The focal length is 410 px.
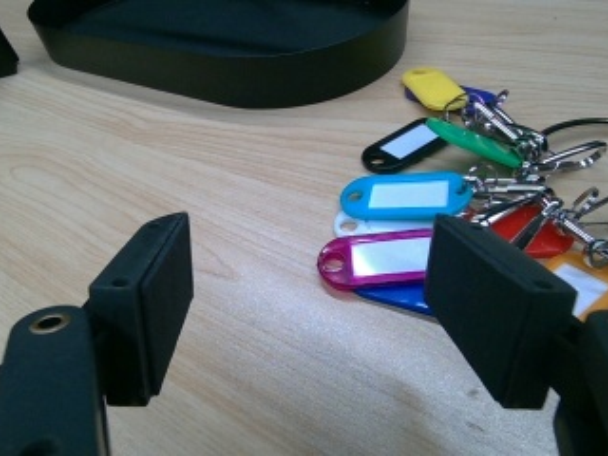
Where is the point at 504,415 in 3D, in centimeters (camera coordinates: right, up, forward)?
(5.4, -5.0, 11.5)

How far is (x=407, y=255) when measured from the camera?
143 millimetres

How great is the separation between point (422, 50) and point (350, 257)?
0.17 metres

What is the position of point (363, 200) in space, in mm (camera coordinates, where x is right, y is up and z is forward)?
(23, 11, 162)

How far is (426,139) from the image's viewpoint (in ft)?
0.62

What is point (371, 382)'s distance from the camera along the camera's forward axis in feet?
0.40

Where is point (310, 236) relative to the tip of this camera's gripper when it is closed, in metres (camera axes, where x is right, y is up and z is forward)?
(0.002, 0.003, 0.050)

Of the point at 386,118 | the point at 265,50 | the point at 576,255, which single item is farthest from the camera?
the point at 265,50

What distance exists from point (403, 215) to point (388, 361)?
5.4 cm

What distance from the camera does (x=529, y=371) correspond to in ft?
0.24

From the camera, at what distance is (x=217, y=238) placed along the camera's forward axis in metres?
0.17

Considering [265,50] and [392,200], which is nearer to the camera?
[392,200]

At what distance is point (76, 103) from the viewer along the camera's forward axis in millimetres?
252

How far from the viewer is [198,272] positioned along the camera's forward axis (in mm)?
155

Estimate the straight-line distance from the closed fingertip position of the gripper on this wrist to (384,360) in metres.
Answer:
0.04

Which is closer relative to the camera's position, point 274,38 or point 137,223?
point 137,223

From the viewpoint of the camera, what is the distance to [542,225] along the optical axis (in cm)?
14.4

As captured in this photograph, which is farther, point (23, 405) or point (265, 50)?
point (265, 50)

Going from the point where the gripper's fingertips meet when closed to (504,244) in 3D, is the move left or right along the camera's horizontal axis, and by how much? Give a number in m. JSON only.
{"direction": "right", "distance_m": 0.039}

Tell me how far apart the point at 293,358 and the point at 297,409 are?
0.02 metres

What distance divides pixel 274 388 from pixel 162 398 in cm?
3.5

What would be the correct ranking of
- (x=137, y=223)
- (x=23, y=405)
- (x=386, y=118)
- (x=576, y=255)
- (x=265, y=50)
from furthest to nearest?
1. (x=265, y=50)
2. (x=386, y=118)
3. (x=137, y=223)
4. (x=576, y=255)
5. (x=23, y=405)

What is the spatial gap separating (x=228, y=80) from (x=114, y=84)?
9.7 centimetres

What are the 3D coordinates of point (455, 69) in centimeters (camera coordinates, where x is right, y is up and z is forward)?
(8.5, 9.0, 23.8)

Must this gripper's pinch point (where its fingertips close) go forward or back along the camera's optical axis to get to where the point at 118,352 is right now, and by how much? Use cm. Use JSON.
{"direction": "back", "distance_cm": 4.6}

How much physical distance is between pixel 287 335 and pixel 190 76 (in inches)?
6.52

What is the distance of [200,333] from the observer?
13.7 cm
